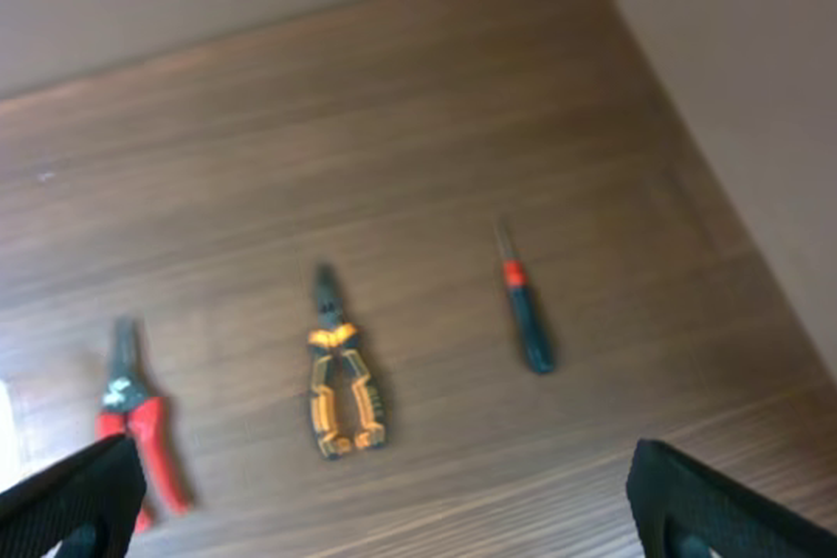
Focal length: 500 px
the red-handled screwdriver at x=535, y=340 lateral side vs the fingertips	right
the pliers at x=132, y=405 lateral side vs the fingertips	left
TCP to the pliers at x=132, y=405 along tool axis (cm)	25.4
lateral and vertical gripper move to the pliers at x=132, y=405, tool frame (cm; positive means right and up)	(-21.0, -19.3)
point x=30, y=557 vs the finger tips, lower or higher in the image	lower
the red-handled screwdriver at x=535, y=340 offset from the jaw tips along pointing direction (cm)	28.9
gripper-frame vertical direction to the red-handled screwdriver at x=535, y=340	down
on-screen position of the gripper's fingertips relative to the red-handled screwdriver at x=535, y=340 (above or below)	below
